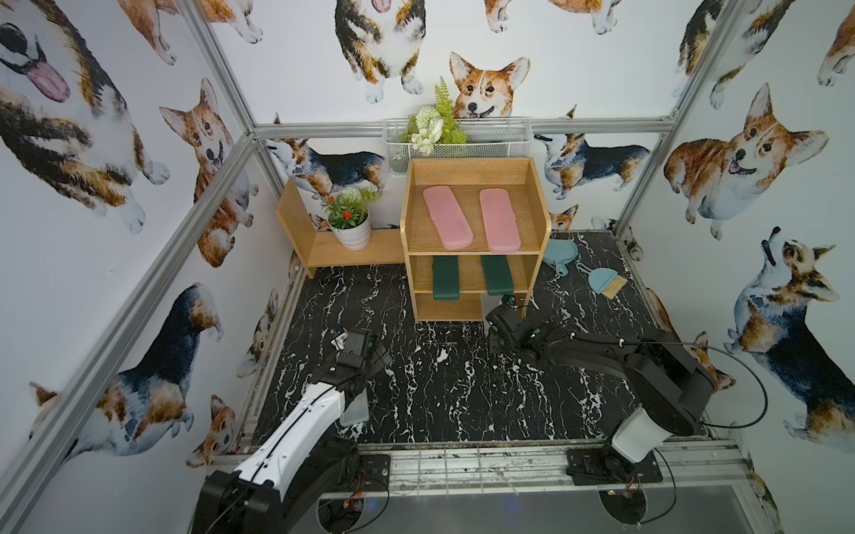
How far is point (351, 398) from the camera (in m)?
0.609
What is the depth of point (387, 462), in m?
0.766
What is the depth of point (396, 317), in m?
1.023
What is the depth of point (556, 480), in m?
0.748
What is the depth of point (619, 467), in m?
0.654
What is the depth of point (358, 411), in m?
0.833
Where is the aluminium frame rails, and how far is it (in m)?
(612, 457), 0.665 m
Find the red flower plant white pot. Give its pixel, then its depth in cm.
(349, 216), 99.2 cm
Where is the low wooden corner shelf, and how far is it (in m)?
(317, 248), 1.117 m
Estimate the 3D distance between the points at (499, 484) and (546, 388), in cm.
25.7
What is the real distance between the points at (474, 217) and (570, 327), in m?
0.459
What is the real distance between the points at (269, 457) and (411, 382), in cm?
46.9
